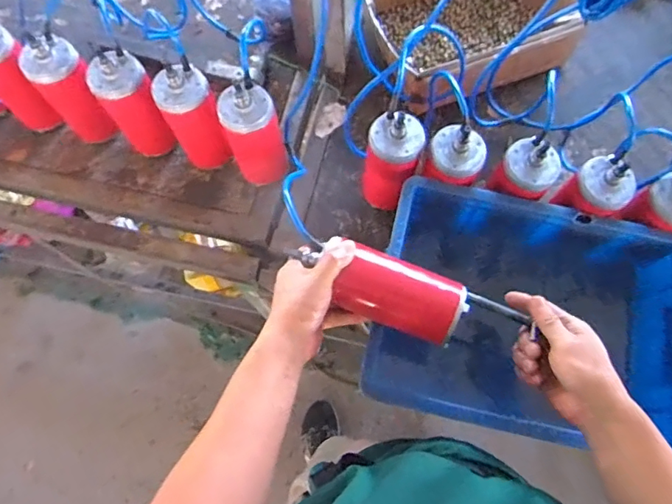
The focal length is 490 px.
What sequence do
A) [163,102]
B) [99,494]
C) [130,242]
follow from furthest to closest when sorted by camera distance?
[99,494], [130,242], [163,102]

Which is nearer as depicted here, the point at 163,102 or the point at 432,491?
the point at 432,491

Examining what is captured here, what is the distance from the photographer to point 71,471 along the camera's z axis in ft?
4.637

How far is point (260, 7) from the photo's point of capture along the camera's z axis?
87.5cm

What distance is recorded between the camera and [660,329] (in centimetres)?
64.1

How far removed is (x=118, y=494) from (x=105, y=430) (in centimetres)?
19.2

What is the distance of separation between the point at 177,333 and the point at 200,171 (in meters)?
0.750

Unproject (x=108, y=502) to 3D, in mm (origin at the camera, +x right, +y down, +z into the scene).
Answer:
(-612, 677, 1351)

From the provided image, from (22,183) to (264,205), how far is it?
39.4cm

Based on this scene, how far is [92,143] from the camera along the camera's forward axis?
85.0cm

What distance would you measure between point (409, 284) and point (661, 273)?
0.360m

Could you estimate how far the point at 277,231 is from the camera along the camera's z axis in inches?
32.12

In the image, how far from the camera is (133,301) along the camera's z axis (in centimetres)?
153.2

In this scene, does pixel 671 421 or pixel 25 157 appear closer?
pixel 671 421

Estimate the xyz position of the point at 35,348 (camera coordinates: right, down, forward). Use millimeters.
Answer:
(-885, 284, 1491)

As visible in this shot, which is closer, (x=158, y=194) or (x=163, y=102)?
(x=163, y=102)

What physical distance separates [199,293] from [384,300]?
0.966 m

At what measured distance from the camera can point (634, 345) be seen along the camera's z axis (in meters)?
0.680

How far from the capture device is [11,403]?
148.0cm

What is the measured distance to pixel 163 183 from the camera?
0.817 meters

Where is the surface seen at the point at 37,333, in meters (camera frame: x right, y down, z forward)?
(-0.884, 0.242, 1.500)

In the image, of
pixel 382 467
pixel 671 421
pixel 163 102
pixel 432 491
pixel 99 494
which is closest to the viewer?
pixel 432 491

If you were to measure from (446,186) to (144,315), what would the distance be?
3.890ft
